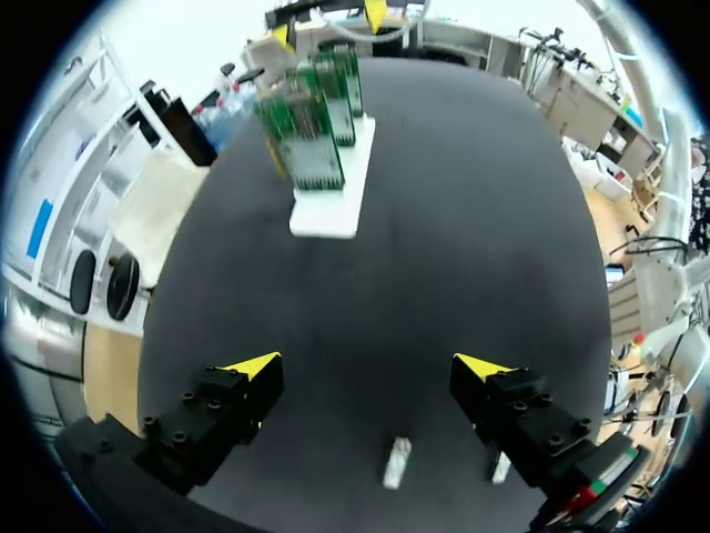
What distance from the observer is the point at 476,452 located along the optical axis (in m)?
0.158

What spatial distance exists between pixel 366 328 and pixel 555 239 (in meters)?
0.269

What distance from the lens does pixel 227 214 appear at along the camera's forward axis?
28.6 cm

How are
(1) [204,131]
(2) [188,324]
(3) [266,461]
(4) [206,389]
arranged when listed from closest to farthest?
(4) [206,389]
(3) [266,461]
(2) [188,324]
(1) [204,131]

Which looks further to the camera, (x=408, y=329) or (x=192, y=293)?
(x=192, y=293)

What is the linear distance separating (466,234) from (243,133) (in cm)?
45.5

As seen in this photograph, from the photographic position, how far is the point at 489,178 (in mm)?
274

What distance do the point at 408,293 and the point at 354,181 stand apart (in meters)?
0.155

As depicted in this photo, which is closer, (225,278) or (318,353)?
(318,353)

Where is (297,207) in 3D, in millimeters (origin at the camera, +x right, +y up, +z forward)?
(-83, 79, 271)

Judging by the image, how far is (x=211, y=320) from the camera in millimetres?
230

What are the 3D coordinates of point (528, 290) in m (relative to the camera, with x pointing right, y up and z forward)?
(0.181, -0.021, 0.214)

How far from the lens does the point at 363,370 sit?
0.202 metres

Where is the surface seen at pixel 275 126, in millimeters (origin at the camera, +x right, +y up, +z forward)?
(-76, 122, 158)

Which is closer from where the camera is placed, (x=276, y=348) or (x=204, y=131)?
(x=276, y=348)

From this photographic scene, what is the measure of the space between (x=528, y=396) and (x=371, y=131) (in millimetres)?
375

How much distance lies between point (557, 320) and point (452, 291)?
0.140m

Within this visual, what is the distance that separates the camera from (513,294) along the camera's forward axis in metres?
0.214

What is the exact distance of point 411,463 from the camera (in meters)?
0.161

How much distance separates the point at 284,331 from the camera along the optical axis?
22.1cm

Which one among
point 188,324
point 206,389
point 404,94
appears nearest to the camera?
point 206,389

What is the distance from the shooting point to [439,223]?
0.827ft

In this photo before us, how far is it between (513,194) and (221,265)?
1.302 ft
